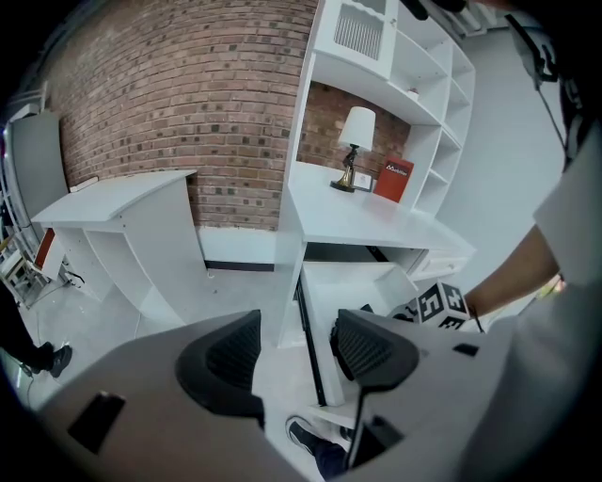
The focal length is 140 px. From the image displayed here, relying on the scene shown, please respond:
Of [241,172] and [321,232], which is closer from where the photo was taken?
[321,232]

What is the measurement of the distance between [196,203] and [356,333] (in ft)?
3.403

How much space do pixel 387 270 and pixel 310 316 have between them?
12.86 inches

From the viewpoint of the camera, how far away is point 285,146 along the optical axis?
2.275 feet

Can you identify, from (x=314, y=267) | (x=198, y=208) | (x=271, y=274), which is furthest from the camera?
(x=271, y=274)

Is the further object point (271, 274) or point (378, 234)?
point (271, 274)

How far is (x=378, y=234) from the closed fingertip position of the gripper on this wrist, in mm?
264

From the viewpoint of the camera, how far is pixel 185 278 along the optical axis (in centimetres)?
69.2

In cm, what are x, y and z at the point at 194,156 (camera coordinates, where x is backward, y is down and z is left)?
(-62.4, -46.9, 59.6)

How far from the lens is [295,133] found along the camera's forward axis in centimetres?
43.1

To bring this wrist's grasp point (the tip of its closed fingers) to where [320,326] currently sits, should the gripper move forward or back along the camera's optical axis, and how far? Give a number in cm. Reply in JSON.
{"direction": "forward", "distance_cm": 12.4}

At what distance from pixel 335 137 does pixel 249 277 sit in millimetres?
1121

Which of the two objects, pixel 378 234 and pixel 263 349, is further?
pixel 263 349

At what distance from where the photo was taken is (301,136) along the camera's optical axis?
0.673 m

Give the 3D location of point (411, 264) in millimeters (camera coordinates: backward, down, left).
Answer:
(-400, 79, -368)

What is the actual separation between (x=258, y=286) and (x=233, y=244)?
14.27 inches

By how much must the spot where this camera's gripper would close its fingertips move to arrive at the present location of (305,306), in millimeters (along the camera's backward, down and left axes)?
(-185, 92, -3)

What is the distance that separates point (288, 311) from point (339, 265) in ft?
0.714

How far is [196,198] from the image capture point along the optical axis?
0.762m

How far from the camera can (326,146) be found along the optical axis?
2.356 feet

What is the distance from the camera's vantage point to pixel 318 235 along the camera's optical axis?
0.248m

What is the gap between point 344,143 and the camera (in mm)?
538

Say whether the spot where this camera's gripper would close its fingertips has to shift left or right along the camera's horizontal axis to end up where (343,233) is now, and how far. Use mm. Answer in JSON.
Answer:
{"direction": "right", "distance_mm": 76}

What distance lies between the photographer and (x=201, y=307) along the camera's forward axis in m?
0.790

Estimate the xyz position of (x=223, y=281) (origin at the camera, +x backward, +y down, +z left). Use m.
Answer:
(-0.989, 0.312, 0.586)

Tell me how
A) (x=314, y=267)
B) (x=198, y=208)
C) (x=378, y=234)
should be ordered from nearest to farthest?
(x=378, y=234), (x=314, y=267), (x=198, y=208)

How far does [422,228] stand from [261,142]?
85.2 cm
